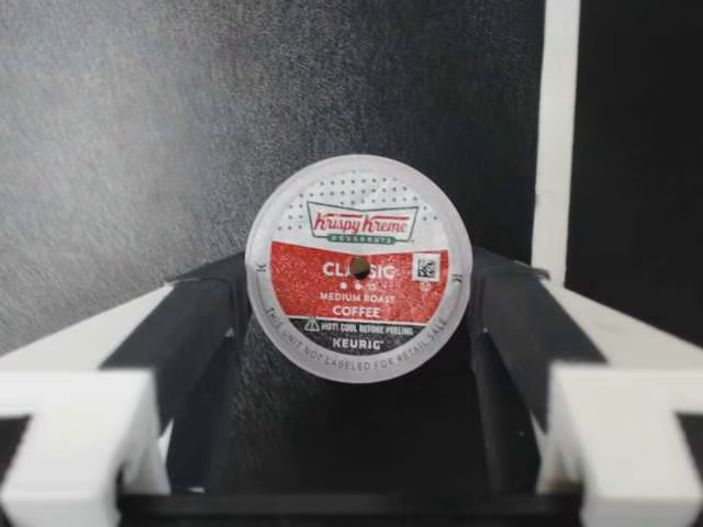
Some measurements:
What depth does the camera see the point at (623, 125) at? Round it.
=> 18cm
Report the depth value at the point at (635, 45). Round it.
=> 18cm
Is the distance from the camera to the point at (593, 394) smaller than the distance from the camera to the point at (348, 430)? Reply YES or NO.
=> YES
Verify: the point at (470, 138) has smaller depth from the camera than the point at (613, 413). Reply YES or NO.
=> NO
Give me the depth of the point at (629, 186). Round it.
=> 19cm
